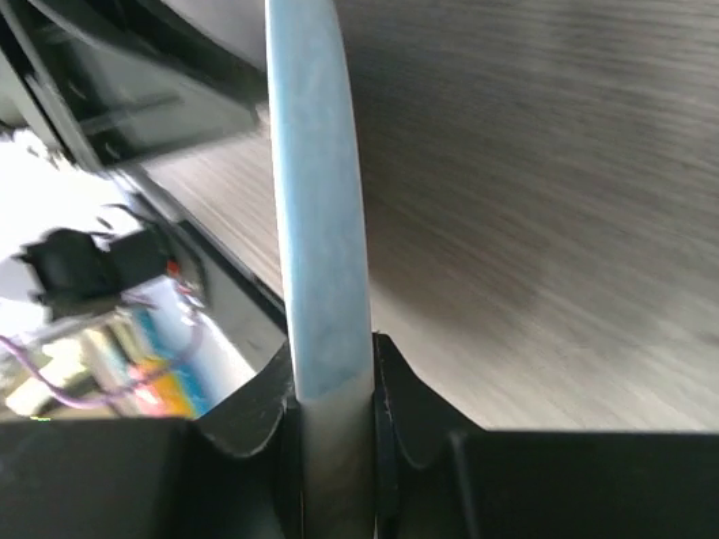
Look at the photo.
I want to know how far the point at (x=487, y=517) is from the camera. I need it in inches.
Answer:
I'd estimate 1.2 inches.
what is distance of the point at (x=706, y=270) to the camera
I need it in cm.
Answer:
Around 13.2 centimetres.
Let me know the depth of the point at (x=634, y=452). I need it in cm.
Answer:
The depth is 3.3 centimetres.
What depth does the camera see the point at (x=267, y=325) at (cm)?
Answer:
Somewhere near 42.4 centimetres.
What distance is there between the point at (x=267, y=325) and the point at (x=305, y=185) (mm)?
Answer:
I'd say 348 millimetres.
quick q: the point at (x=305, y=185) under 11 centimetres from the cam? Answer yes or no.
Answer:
Yes
